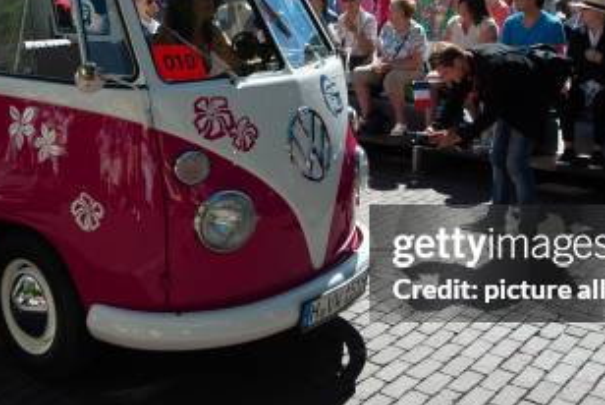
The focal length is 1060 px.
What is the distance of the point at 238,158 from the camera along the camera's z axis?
5258mm

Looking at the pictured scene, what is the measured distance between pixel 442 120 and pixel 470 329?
2.10m

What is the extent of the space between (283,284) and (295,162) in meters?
0.64

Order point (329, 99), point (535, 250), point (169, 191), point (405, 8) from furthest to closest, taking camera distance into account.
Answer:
point (405, 8) > point (535, 250) > point (329, 99) > point (169, 191)

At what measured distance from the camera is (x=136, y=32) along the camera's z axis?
521 cm

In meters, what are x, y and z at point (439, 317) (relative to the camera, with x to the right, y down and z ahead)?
(0.87, 0.73, 6.85)

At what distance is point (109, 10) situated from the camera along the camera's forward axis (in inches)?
208

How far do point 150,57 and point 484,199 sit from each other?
5134mm

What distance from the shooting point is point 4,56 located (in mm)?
5607

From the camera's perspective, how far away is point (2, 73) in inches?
221

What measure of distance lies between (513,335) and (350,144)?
5.16ft

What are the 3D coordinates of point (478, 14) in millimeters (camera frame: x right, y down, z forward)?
(1592, -1700, 9538)

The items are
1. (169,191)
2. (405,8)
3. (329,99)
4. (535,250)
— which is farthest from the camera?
(405,8)

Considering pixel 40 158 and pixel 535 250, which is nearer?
pixel 40 158

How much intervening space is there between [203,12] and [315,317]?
5.58 feet

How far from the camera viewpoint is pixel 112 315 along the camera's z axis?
518 cm

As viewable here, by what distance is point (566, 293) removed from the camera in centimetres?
730

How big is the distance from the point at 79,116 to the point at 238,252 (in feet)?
3.42

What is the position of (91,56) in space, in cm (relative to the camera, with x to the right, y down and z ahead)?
(-106, -74, 524)

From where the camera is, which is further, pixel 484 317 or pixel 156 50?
pixel 484 317

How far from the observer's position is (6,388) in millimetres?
5645

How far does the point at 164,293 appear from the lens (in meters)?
5.14
